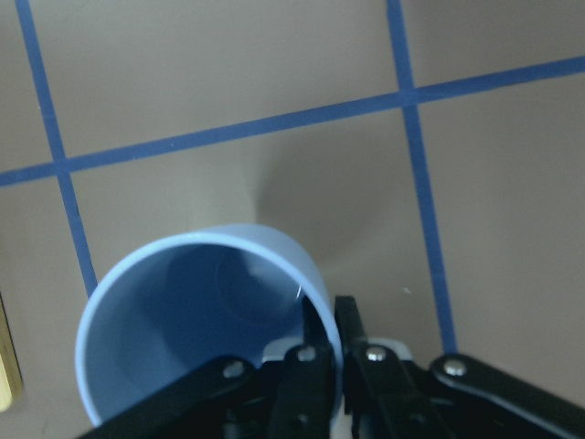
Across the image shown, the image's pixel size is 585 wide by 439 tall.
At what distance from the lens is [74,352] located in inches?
12.55

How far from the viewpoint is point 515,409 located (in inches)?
3.52

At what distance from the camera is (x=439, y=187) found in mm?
277

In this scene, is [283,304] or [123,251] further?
[123,251]

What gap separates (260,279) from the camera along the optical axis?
23.7 centimetres

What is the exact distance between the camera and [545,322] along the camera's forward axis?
0.931 feet

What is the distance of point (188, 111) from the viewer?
28.3 centimetres

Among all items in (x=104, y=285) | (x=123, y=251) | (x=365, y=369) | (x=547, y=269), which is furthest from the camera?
(x=123, y=251)

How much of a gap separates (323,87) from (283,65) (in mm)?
29

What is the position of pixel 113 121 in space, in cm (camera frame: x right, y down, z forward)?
(-12.6, -6.5, 28.9)

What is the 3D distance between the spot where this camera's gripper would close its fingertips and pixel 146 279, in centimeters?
7.1

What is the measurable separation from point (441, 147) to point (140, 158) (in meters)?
0.200

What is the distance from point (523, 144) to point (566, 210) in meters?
0.051

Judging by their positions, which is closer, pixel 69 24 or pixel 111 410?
pixel 111 410

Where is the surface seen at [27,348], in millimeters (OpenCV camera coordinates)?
(-205, 99, 321)

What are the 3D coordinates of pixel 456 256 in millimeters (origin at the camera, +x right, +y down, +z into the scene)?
(104, 26, 283)

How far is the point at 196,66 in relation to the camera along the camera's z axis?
278mm

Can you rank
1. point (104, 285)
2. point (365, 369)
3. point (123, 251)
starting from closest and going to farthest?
point (365, 369) → point (104, 285) → point (123, 251)

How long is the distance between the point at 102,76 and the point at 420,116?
0.211m

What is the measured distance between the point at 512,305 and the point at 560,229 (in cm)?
5.9

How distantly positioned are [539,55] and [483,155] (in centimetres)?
6.8

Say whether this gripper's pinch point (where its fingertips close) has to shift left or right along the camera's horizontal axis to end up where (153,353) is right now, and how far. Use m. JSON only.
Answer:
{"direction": "left", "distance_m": 0.069}

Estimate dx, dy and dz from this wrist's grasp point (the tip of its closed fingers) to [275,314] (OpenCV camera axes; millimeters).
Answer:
(-25, 15, 80)

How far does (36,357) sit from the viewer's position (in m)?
0.322

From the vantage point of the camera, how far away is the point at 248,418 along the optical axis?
105 mm

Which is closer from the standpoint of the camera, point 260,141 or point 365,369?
point 365,369

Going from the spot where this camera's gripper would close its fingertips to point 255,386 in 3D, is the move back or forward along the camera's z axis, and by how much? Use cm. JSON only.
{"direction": "back", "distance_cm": 5.2}
